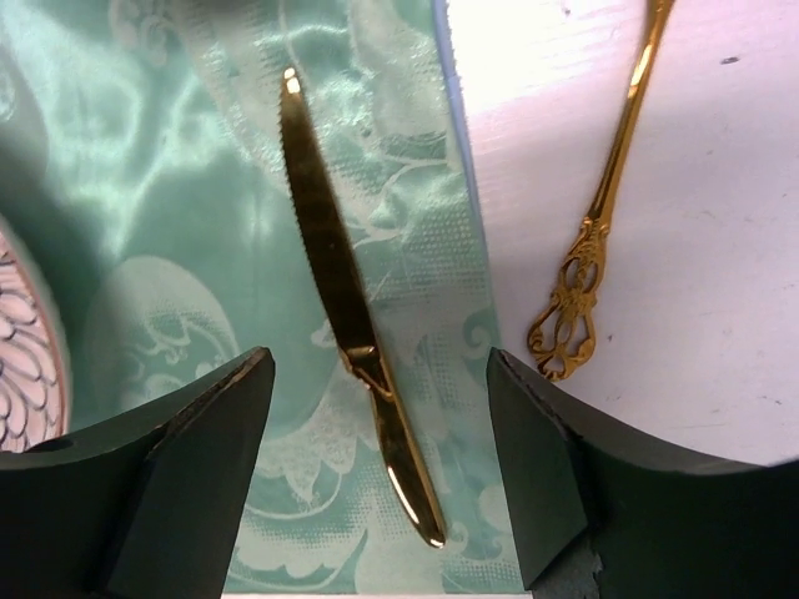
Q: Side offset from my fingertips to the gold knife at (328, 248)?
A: Left: 0.9 inches.
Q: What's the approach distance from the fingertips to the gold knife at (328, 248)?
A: 2.2 inches.
